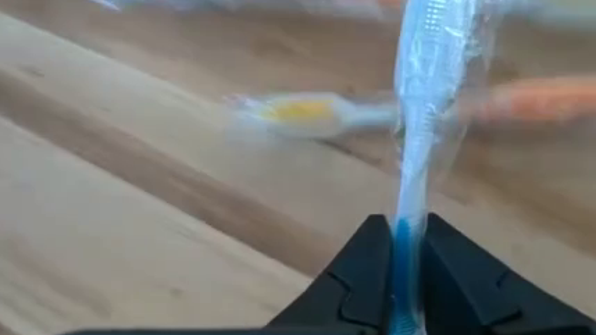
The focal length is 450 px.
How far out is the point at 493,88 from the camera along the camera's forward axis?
4.75 inches

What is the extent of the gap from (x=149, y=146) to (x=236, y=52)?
2.04 inches

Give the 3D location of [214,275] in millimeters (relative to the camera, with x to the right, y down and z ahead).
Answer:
(-29, 39, 170)

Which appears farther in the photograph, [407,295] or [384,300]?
[407,295]

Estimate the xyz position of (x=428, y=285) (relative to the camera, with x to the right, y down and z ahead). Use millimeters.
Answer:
(25, 22, 83)

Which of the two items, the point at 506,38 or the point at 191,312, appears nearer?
the point at 506,38

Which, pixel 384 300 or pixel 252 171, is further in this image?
pixel 252 171

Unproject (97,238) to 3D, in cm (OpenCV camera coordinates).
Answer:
(-7.9, 2.8, 19.6)

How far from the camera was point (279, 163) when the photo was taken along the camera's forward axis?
0.508 ft

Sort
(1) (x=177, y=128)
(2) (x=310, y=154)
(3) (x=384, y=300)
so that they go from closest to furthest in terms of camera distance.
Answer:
(3) (x=384, y=300) < (2) (x=310, y=154) < (1) (x=177, y=128)

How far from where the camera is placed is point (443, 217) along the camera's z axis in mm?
130

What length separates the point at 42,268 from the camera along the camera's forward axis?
0.211 meters

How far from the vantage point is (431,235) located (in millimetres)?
87

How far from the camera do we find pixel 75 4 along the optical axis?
195 mm

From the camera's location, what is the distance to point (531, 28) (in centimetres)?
11.5

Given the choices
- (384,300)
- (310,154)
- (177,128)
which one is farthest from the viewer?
(177,128)

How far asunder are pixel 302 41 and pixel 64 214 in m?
0.128

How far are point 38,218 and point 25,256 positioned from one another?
0.062 ft

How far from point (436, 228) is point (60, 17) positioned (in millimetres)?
183

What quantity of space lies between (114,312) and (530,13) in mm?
186

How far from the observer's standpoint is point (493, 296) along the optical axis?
62 mm

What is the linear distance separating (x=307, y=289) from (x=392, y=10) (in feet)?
0.316

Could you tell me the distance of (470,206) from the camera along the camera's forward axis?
12.6 cm
